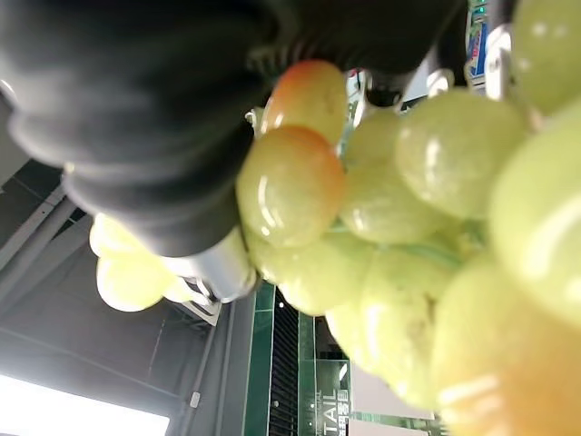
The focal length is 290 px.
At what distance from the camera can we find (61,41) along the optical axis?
0.147 feet

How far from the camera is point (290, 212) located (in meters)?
0.067

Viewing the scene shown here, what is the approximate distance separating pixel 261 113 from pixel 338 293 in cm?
6.6

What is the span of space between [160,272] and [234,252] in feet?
0.155

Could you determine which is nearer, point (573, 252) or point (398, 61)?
point (573, 252)

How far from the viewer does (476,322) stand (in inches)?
2.37

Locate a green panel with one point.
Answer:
(324, 407)

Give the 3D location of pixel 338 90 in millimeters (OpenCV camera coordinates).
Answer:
(18, -41, 83)

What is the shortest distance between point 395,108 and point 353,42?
0.036 meters

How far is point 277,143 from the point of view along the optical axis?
0.068m

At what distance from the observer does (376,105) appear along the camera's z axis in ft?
0.350

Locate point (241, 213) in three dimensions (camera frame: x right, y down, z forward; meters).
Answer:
(-0.010, -0.005, 0.078)

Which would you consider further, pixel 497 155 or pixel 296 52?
pixel 296 52

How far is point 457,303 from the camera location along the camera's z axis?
6.3cm

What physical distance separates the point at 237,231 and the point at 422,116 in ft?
0.175

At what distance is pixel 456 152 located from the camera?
0.056m

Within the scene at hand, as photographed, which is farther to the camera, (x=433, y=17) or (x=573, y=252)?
(x=433, y=17)

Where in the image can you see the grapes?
[427,272]

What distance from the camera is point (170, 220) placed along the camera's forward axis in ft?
0.231
